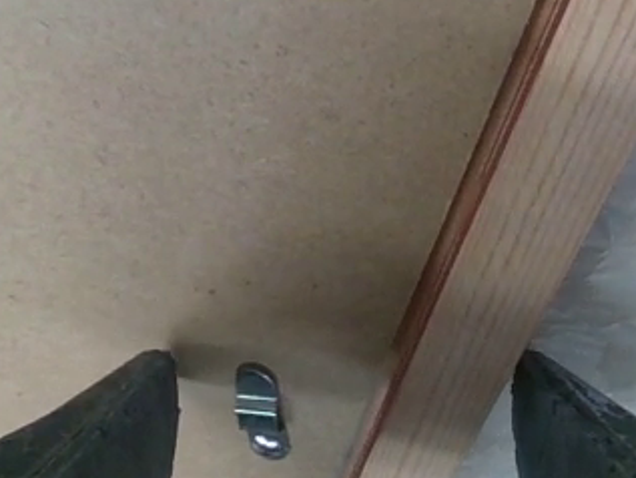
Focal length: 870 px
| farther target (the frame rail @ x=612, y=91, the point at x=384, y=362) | The point at x=384, y=362 |
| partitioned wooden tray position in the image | No partitioned wooden tray in view |
